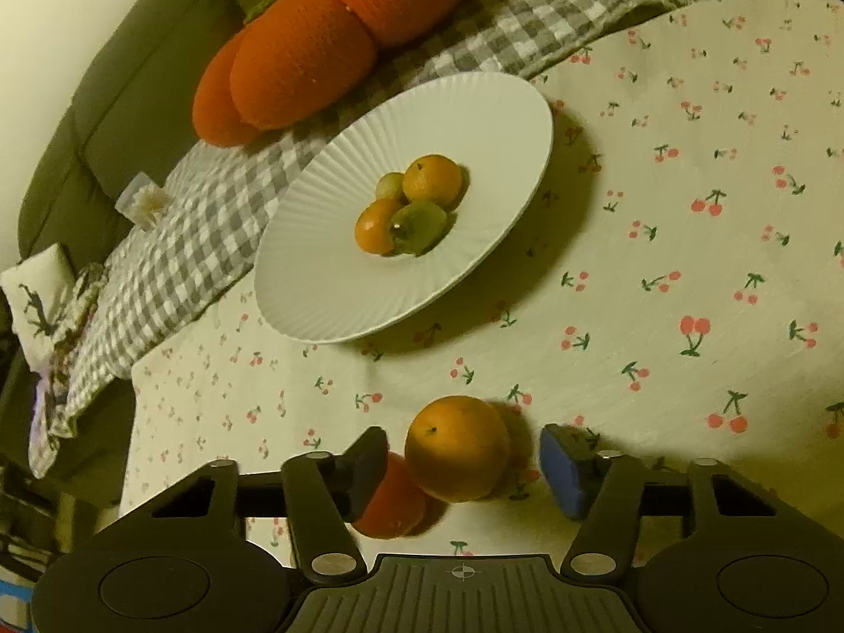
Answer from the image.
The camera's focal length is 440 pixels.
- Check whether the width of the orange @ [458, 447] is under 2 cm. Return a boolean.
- false
